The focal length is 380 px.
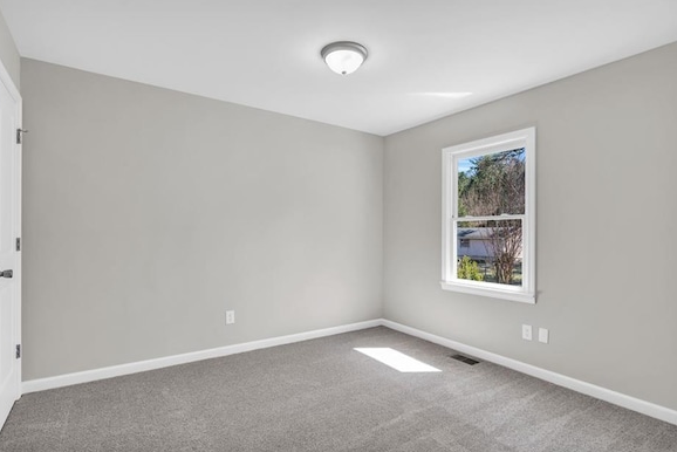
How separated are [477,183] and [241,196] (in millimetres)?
2390

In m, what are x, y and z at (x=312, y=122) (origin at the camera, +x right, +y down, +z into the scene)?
(-0.30, -1.18, 4.35)

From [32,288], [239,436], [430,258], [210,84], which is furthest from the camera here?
[430,258]

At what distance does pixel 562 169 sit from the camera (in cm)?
307

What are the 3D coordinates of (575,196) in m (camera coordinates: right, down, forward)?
(1.87, -0.24, 2.99)

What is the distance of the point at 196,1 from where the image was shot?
2.15m

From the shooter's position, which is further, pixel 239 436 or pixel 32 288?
pixel 32 288

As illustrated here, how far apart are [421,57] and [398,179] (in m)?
2.03

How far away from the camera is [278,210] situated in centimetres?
408

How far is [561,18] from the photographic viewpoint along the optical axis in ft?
7.40

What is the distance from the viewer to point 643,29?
7.76 feet

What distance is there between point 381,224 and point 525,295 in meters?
2.06

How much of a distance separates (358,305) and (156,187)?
2.66 metres

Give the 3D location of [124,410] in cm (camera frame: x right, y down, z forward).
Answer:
(-144, 124, 257)

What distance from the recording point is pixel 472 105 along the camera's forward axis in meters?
3.75

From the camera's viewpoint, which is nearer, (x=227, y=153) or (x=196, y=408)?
(x=196, y=408)

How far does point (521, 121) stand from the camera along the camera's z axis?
338 cm

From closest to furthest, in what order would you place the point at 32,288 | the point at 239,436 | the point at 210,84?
the point at 239,436 → the point at 32,288 → the point at 210,84

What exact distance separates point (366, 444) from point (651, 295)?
2.16 m

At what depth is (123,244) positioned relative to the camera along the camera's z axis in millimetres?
3200

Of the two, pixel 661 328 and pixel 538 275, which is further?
pixel 538 275

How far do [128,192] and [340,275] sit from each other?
2412 millimetres

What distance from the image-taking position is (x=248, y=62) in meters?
2.88
